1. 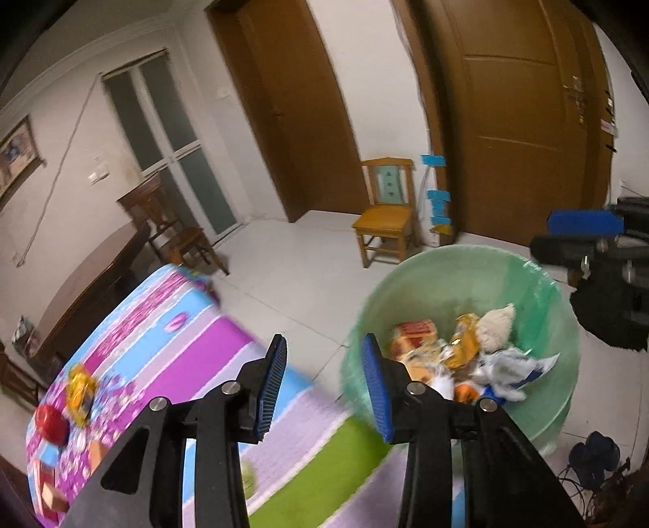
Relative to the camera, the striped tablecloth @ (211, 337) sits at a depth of 264 mm.
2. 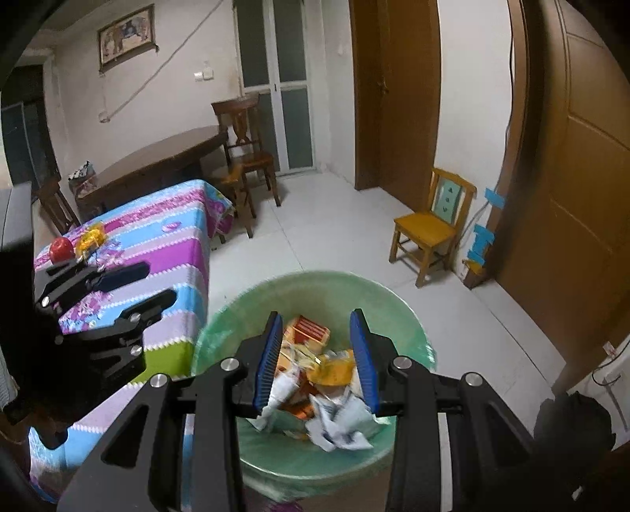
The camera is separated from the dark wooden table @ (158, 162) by 908 mm.
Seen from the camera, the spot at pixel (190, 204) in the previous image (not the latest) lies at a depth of 1964 mm.
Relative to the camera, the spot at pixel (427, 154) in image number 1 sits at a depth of 977 mm.
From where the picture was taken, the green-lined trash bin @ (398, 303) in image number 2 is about 254 mm away.
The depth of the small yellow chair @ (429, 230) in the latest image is 1068 mm.
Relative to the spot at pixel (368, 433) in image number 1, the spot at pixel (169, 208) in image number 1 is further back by 1550 mm.
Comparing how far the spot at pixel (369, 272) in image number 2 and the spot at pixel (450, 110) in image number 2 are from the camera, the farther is the spot at pixel (369, 272) in image number 2.
